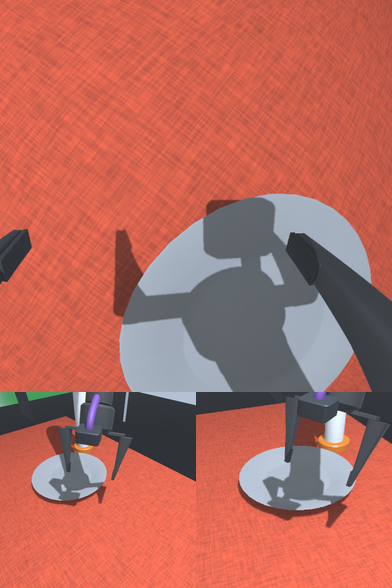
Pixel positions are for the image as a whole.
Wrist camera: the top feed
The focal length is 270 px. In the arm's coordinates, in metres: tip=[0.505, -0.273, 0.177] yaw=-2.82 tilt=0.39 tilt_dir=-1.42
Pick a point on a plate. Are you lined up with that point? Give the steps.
Plate: at (239, 305)
Spot straight below the gripper: (149, 218)
Gap right in the picture ≈ 0.081 m
Gap up in the picture ≈ -0.080 m
Picture right, in the arm's axes = (cos(yaw), sin(yaw)) = (cos(-2.82), sin(-2.82)) = (-0.949, -0.316)
Picture up, in the arm's axes = (-sin(yaw), cos(yaw)) = (0.316, -0.949)
Move = gap right × picture right + gap up × picture up = 0.081 × (-0.949, -0.316) + (-0.080) × (0.316, -0.949) = (-0.102, 0.050) m
New position = tip + move = (0.505, -0.273) + (-0.102, 0.050) = (0.403, -0.223) m
Distance to move = √((-0.102)² + 0.050²) = 0.114 m
Lined up (within 0.02 m)? 0.114 ≥ 0.02, so no
